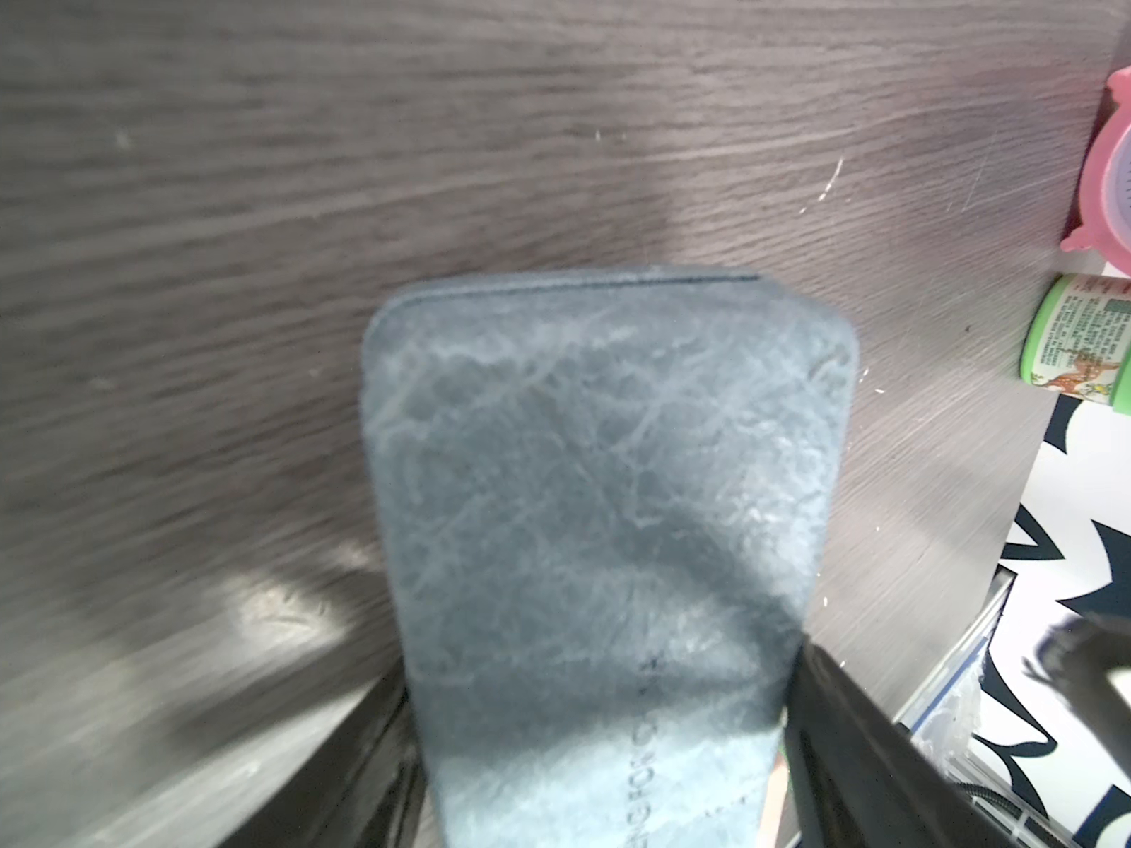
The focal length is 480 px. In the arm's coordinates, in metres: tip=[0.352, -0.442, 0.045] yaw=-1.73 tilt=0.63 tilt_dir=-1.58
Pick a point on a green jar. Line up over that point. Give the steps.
Green jar: at (1109, 345)
Spot straight below the gripper: (599, 679)
Gap right in the image ≈ 0.316 m
Gap up in the image ≈ 0.019 m
Image right, in the arm's axes = (cos(yaw), sin(yaw)) = (cos(-1.73), sin(-1.73)) = (-0.159, -0.987)
Image up, in the arm's axes = (-sin(yaw), cos(yaw)) = (0.987, -0.159)
Move = gap right × image right + gap up × image up = 0.316 × (-0.159, -0.987) + 0.019 × (0.987, -0.159) = (-0.031, -0.315) m
Goal = tip + move = (0.352, -0.442) + (-0.031, -0.315) = (0.321, -0.757) m
Length of the move = √((-0.031)² + (-0.315)²) = 0.317 m
Lined up before the move (within 0.02 m)? 0.317 ≥ 0.02, so no
